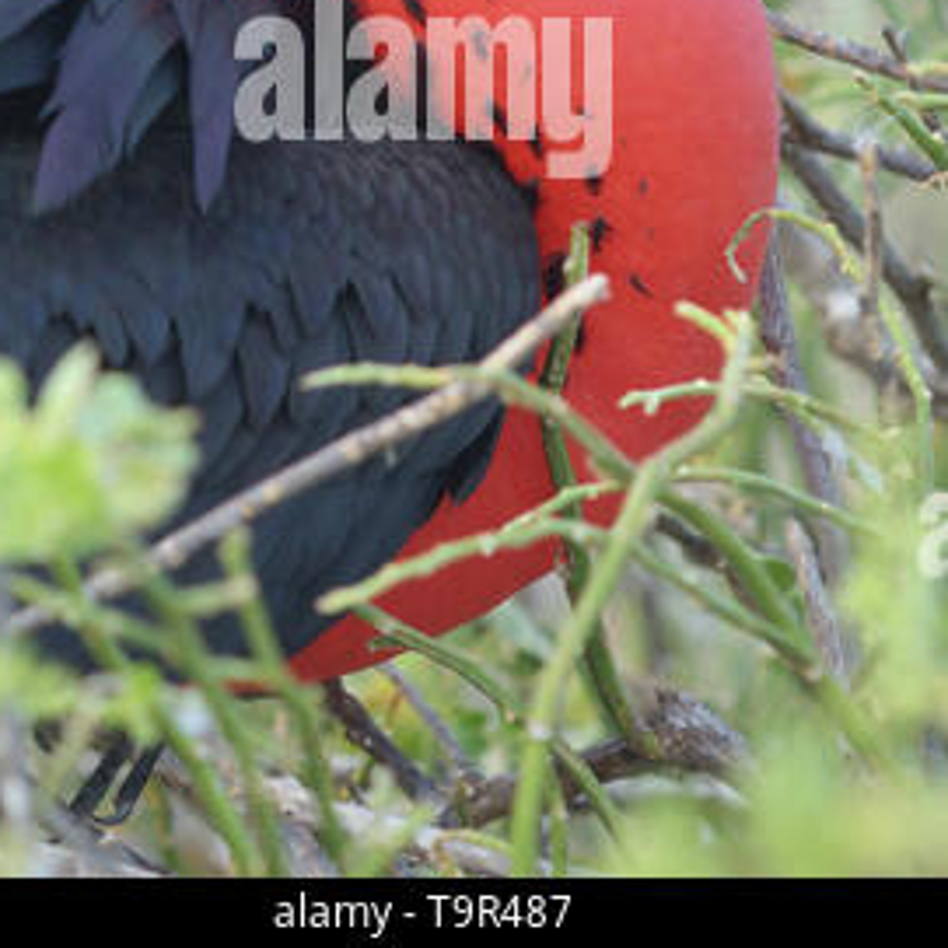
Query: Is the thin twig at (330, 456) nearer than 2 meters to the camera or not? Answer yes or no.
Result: Yes
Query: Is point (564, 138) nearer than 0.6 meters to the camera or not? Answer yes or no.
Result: No
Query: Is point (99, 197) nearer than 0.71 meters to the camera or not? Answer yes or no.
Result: No
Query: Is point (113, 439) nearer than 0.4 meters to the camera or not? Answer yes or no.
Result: No
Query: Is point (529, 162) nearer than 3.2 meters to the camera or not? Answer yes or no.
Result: Yes
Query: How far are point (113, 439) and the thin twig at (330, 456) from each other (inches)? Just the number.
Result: 4.0
